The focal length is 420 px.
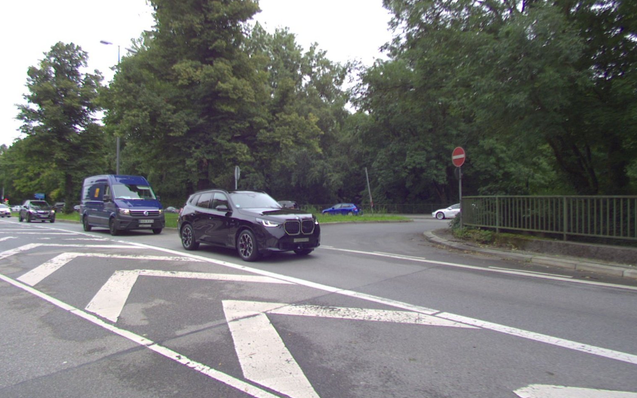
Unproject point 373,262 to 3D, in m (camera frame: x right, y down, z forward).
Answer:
(1.25, 1.40, 9.78)

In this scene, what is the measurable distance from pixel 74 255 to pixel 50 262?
127cm

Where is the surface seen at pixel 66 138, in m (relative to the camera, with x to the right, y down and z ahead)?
(-22.68, -5.26, 36.37)

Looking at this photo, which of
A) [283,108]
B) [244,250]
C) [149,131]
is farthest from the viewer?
[283,108]

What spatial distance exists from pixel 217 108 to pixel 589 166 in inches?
808

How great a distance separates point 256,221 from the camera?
9.50 metres

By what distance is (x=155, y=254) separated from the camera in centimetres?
1118

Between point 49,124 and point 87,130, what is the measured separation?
516 cm

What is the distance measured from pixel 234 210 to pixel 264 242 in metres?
2.54

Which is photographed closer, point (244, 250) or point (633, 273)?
point (633, 273)

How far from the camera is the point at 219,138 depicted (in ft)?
72.8

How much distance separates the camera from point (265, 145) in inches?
911

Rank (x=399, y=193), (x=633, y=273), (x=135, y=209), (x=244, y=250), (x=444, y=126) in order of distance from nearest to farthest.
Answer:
(x=633, y=273)
(x=244, y=250)
(x=135, y=209)
(x=444, y=126)
(x=399, y=193)

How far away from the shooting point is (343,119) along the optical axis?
56154 mm

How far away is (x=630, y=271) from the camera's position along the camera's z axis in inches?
318

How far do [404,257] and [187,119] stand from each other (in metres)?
15.1

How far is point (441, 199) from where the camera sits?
47170 mm

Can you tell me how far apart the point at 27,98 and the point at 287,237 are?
39077mm

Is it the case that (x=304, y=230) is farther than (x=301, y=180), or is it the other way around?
(x=301, y=180)

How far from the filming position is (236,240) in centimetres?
970

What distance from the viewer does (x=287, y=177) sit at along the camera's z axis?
58.7 meters

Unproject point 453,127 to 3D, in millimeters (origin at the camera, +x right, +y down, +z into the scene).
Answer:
(13108, -6818, 41963)

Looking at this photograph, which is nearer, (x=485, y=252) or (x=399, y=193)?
(x=485, y=252)
